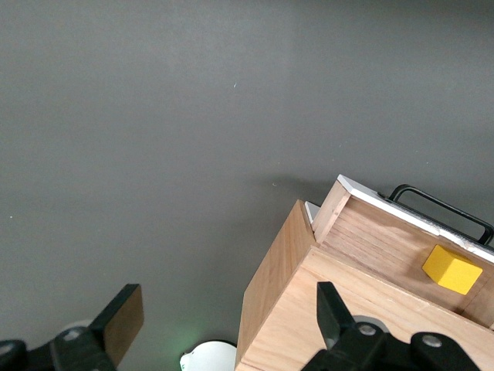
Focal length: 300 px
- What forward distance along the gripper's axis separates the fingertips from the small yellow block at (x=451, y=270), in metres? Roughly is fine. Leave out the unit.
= 0.28
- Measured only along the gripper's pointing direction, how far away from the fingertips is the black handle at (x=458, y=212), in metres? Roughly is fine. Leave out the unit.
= 0.27
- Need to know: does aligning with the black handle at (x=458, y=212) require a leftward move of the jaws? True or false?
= false
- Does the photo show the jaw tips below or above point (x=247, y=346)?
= above
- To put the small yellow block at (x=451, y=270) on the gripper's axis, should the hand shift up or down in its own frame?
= down
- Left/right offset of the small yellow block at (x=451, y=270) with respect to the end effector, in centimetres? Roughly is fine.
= 32 to the right
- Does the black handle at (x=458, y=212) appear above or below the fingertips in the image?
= above
